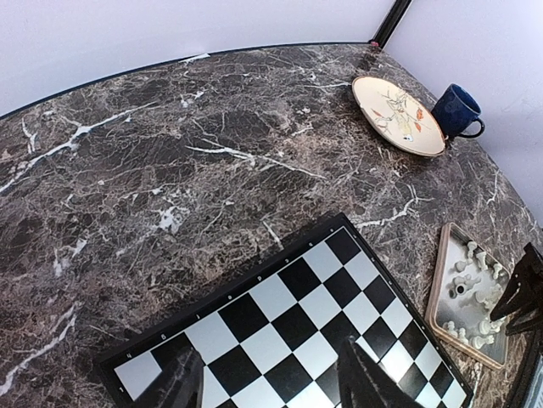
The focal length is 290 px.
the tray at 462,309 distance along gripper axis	163 mm
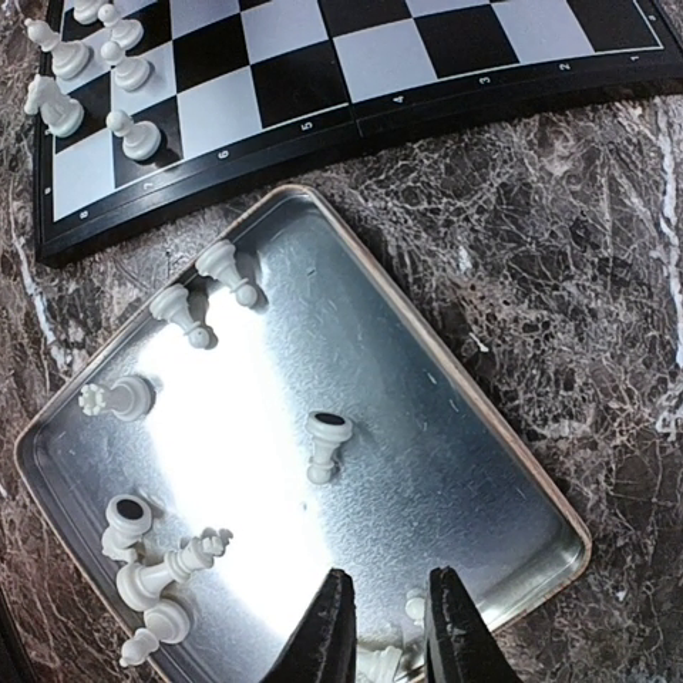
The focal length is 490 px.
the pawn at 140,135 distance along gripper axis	109 mm
